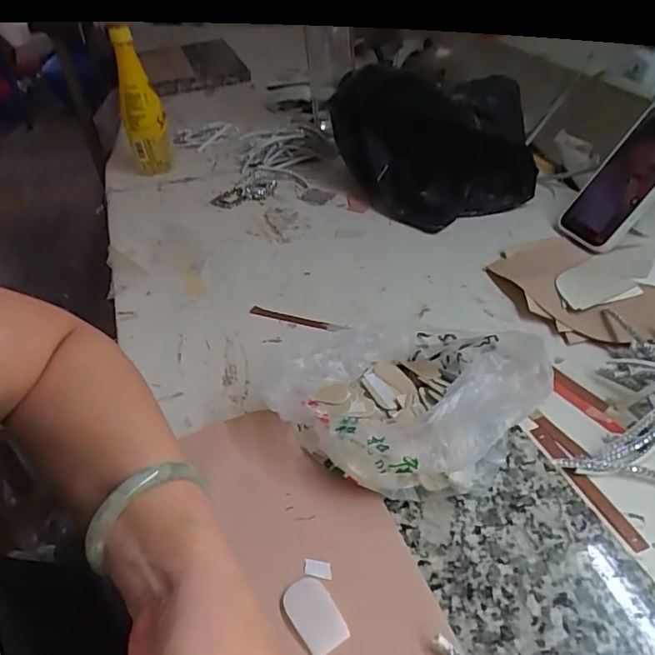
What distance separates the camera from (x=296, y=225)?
2.347 ft

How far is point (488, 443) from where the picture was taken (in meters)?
0.333

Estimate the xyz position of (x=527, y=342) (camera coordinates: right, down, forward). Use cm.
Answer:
(14.2, 1.1, 38.1)

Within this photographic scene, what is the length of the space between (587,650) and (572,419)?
18.5 cm

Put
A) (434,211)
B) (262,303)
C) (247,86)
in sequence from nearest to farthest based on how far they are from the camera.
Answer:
(262,303), (434,211), (247,86)

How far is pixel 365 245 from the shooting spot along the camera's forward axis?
0.667m

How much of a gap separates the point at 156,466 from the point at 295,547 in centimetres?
11.4

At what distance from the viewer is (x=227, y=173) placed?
861 millimetres

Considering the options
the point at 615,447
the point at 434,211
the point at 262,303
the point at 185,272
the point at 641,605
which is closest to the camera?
the point at 641,605

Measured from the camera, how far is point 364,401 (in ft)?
1.326

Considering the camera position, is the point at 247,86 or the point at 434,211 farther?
the point at 247,86

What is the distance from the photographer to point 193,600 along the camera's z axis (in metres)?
0.228

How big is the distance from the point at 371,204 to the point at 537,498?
0.490 metres

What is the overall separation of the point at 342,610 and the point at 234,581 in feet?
0.317

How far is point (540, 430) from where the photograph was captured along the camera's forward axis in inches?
16.85

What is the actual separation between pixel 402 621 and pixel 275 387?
0.177 m

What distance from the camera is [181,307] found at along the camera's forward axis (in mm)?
583

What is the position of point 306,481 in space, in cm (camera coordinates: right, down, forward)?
(-1.5, 10.7, 37.3)

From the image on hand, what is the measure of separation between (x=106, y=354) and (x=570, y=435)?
35.0 centimetres

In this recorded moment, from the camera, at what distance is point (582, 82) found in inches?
33.84

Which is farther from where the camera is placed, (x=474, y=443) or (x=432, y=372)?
(x=432, y=372)

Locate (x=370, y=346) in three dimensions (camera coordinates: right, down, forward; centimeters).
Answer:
(3.4, 1.5, 42.1)

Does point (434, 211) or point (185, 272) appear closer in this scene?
point (185, 272)
